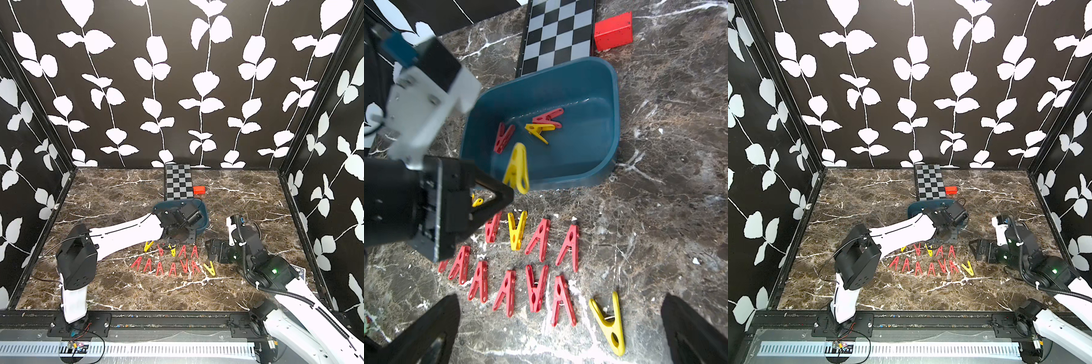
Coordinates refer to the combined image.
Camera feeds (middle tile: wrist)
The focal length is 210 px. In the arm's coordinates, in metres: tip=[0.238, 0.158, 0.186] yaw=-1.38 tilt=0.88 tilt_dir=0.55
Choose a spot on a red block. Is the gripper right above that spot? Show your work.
Red block: pixel (614, 31)
Where the gripper would land: (617, 281)
Offset right in the image ≈ 0.030 m
Offset up in the image ≈ 0.341 m
Image right, in the arm's axes = (cos(yaw), sin(yaw)) = (cos(-1.38), sin(-1.38)) = (0.190, -0.982)
Image up, in the arm's axes = (-sin(yaw), cos(yaw)) = (0.982, 0.190)
Move = offset right × image right + offset up × image up = 0.030 × (0.190, -0.982) + 0.341 × (0.982, 0.190) = (0.341, 0.035) m
Target = tip + move = (0.238, 0.158) + (0.341, 0.035) = (0.579, 0.193) m
Length of the move = √(0.341² + 0.035²) = 0.343 m
Lined up (within 0.02 m)? 0.343 ≥ 0.02, so no
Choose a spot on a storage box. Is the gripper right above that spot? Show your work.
Storage box: pixel (582, 151)
Where the gripper would land: (617, 281)
Offset right in the image ≈ -0.035 m
Offset up in the image ≈ 0.170 m
Image right, in the arm's axes = (cos(yaw), sin(yaw)) = (cos(-1.38), sin(-1.38)) = (0.190, -0.982)
Image up, in the arm's axes = (-sin(yaw), cos(yaw)) = (0.982, 0.190)
Move = offset right × image right + offset up × image up = -0.035 × (0.190, -0.982) + 0.170 × (0.982, 0.190) = (0.160, 0.067) m
Target = tip + move = (0.238, 0.158) + (0.160, 0.067) = (0.398, 0.225) m
Length of the move = √(0.160² + 0.067²) = 0.173 m
Lined up (within 0.02 m)? 0.173 ≥ 0.02, so no
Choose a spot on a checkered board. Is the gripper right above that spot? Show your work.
Checkered board: pixel (559, 31)
Where the gripper would land: (617, 281)
Offset right in the image ≈ -0.061 m
Offset up in the image ≈ 0.386 m
Image right, in the arm's axes = (cos(yaw), sin(yaw)) = (cos(-1.38), sin(-1.38)) = (0.190, -0.982)
Image up, in the arm's axes = (-sin(yaw), cos(yaw)) = (0.982, 0.190)
Move = offset right × image right + offset up × image up = -0.061 × (0.190, -0.982) + 0.386 × (0.982, 0.190) = (0.367, 0.133) m
Target = tip + move = (0.238, 0.158) + (0.367, 0.133) = (0.605, 0.291) m
Length of the move = √(0.367² + 0.133²) = 0.390 m
Lined up (within 0.02 m)? 0.390 ≥ 0.02, so no
